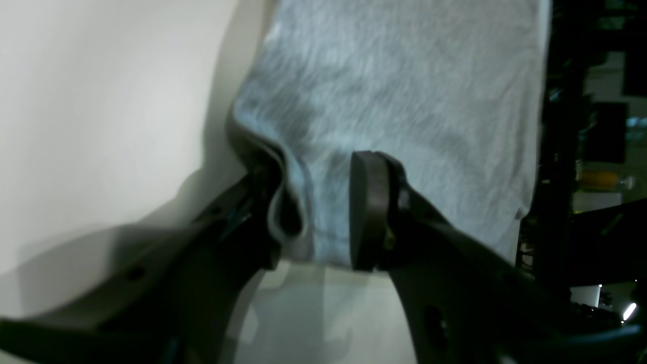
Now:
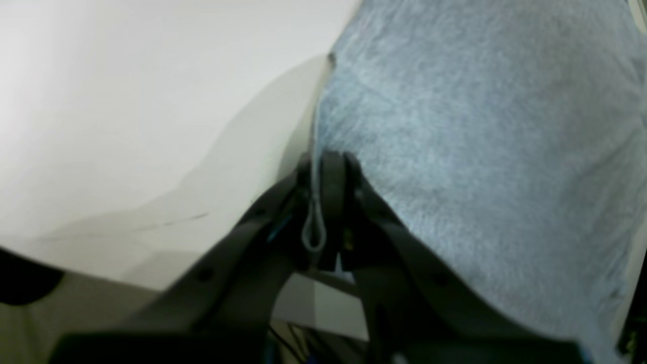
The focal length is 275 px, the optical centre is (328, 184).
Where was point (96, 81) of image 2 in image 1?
out of view
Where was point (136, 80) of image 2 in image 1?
out of view
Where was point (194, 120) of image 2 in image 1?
out of view
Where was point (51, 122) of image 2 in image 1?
out of view
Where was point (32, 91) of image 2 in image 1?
out of view
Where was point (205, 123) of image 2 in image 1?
out of view
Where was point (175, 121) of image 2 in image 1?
out of view
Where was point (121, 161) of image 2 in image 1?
out of view
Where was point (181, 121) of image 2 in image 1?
out of view
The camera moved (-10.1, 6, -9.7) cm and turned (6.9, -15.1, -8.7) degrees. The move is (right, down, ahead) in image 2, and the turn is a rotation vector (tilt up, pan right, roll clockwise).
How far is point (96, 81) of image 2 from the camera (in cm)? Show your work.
In image 1: out of view, so can't triangulate
Estimated depth ≈ 10.2 cm
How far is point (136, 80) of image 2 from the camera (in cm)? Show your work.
In image 1: out of view, so can't triangulate
Estimated depth ≈ 10.7 cm
